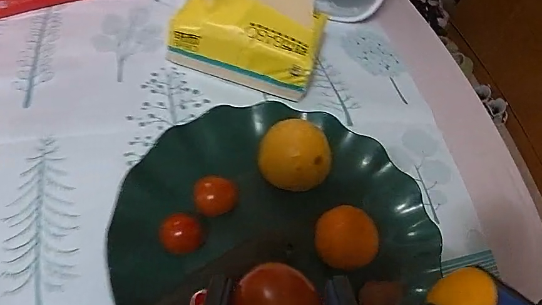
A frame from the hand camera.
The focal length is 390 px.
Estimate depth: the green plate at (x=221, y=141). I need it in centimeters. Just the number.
29.8
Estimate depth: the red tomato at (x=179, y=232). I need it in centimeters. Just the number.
24.1
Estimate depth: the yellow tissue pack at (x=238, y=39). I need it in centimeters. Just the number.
31.4
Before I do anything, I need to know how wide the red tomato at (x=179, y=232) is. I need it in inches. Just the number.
1.1
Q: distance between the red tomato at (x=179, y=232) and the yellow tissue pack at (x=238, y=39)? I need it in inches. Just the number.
6.9
